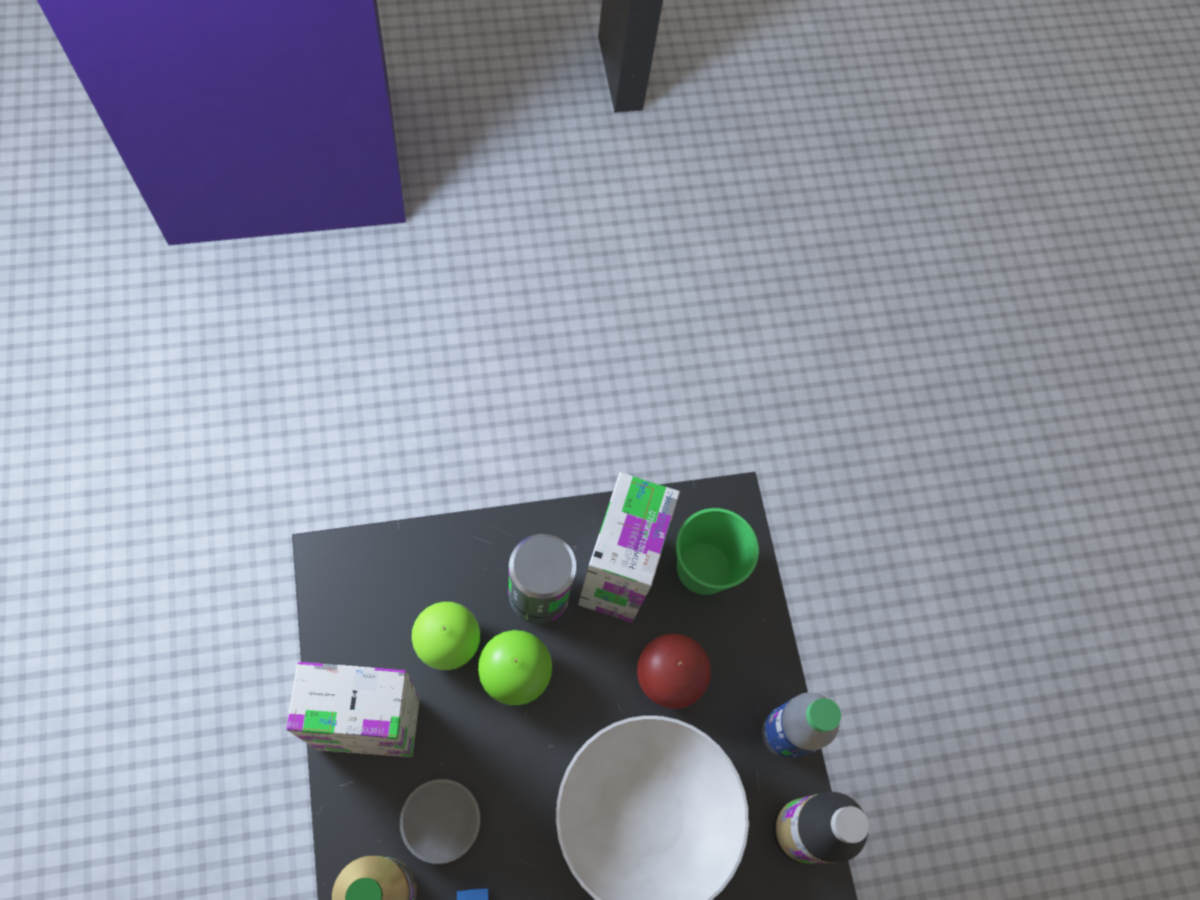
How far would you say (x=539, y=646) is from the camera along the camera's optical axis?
107.2cm

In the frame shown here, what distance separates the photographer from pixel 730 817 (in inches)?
41.52

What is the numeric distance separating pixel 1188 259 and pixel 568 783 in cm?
193.6

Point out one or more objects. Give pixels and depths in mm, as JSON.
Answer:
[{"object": "bowl", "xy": [652, 813], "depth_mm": 1072}]

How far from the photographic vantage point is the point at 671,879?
104.4 cm

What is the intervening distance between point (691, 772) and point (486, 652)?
24.4 centimetres

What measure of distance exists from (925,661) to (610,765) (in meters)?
1.00

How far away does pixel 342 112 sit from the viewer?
5.925 feet

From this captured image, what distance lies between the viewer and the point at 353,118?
5.985 feet

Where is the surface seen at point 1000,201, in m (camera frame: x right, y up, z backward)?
(0.869, 0.539, -2.288)

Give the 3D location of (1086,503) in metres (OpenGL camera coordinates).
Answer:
(0.940, -0.103, -2.038)

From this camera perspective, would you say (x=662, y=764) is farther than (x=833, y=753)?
No

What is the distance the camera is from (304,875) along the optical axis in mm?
1681

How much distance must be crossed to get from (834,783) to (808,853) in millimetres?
865

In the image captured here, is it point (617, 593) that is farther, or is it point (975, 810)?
point (975, 810)

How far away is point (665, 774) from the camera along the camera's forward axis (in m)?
1.09

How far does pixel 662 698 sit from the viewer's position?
1069 millimetres
